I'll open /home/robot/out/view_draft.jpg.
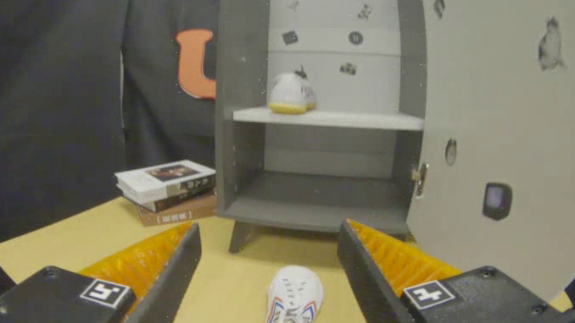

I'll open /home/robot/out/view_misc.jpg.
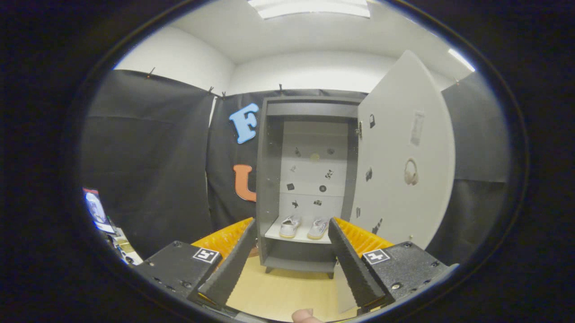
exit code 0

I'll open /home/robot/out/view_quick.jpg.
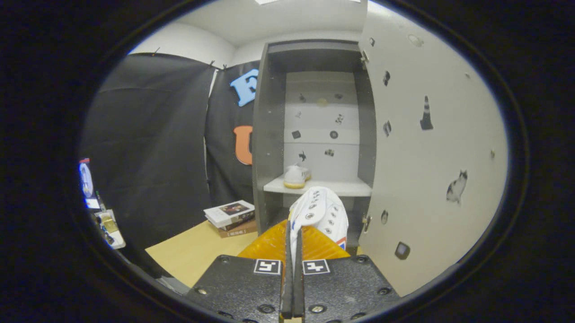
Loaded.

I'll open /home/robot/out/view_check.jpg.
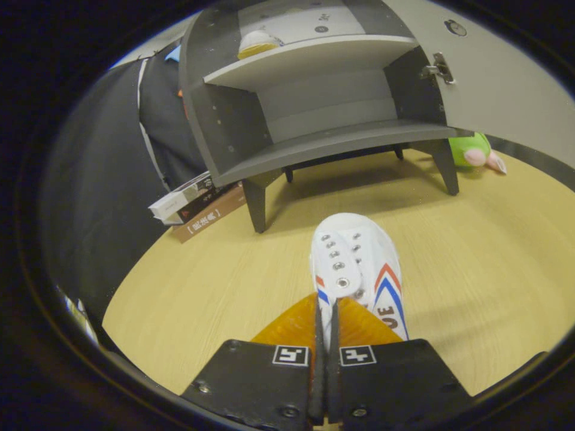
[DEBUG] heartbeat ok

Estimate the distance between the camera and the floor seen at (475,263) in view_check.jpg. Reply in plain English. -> By my estimate, the floor seen at (475,263) in view_check.jpg is 13.0 centimetres from the camera.
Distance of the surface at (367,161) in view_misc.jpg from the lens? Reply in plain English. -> The estimated depth of the surface at (367,161) in view_misc.jpg from the camera is 38.3 centimetres.
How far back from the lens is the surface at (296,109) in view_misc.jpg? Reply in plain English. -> The depth of the surface at (296,109) in view_misc.jpg is 50.7 centimetres.
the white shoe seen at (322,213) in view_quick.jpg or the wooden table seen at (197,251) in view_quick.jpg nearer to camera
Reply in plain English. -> Comparing the white shoe seen at (322,213) in view_quick.jpg with the wooden table seen at (197,251) in view_quick.jpg, the nearer to the camera is the white shoe.
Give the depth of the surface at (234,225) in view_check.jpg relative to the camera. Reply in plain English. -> Along the camera's viewing axis, the surface at (234,225) in view_check.jpg is 44.8 centimetres out.
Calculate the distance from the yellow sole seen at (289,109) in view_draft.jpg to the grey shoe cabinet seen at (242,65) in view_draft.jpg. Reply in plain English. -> The segment joining the yellow sole seen at (289,109) in view_draft.jpg and the grey shoe cabinet seen at (242,65) in view_draft.jpg has a length of 15.8 centimetres.
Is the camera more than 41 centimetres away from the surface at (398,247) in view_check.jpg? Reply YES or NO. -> NO
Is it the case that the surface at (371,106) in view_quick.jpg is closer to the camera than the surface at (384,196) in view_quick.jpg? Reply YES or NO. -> NO
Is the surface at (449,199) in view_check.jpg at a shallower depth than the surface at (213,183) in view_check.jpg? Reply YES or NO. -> YES
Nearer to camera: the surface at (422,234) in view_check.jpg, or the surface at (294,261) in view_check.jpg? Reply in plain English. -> Looking at the surface at (422,234) in view_check.jpg and the surface at (294,261) in view_check.jpg, what sits nearer the lens is the surface at (422,234) in view_check.jpg.
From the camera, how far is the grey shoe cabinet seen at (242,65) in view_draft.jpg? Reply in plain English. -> The camera is separated from the grey shoe cabinet seen at (242,65) in view_draft.jpg by 50.1 centimetres.
